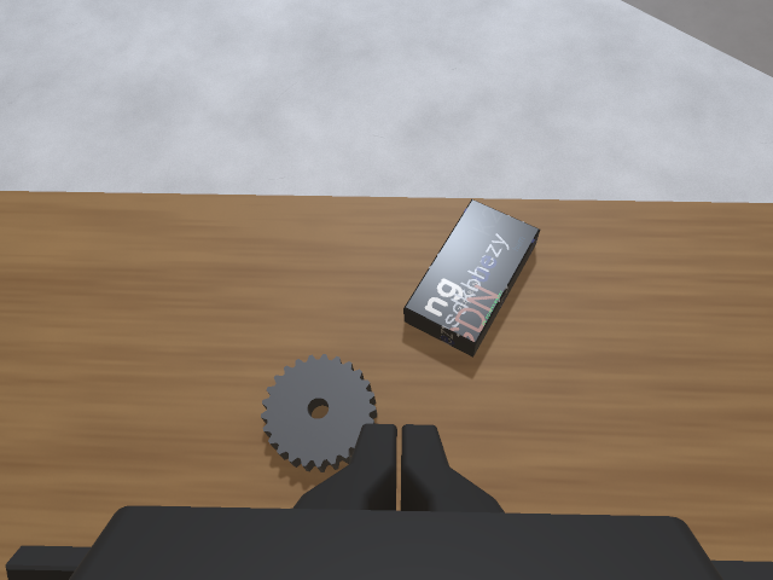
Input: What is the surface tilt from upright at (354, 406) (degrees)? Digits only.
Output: 90
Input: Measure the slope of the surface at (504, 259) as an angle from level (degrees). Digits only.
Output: 0
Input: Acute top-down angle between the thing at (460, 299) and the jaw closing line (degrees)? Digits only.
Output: 61
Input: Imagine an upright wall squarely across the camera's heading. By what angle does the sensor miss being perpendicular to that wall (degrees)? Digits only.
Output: 26
